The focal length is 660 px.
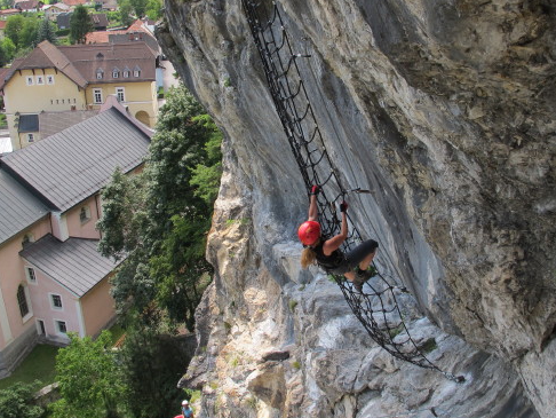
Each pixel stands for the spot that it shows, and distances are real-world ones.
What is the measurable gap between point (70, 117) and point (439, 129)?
40893 millimetres

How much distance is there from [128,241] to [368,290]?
16496 mm

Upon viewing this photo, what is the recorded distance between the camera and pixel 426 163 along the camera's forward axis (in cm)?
619

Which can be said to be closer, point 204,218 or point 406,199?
point 406,199

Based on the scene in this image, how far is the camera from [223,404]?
44.9 ft

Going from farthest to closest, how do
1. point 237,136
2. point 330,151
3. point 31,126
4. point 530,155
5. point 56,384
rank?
point 31,126 → point 56,384 → point 237,136 → point 330,151 → point 530,155

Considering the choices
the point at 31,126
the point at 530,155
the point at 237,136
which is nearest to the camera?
the point at 530,155

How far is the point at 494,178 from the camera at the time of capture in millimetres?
5569

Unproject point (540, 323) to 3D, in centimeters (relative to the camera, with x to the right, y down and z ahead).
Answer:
(262, 114, 651)

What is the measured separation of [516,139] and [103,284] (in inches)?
997

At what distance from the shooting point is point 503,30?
4.03 metres

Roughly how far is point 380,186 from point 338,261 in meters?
1.00

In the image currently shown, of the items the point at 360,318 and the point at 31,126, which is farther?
the point at 31,126

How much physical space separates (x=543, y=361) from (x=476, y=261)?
4.29ft

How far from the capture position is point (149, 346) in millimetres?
21833

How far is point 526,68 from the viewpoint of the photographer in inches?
167

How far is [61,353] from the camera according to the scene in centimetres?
2067

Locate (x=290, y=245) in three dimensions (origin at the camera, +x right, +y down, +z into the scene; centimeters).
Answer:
(25, 77, 1378)

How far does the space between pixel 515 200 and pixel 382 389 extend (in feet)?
15.8

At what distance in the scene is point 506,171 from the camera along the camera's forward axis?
540 centimetres

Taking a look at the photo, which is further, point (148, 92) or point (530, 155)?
point (148, 92)

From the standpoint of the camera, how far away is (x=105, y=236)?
84.2 feet

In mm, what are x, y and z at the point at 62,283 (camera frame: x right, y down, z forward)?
(-8867, 3058, 27126)
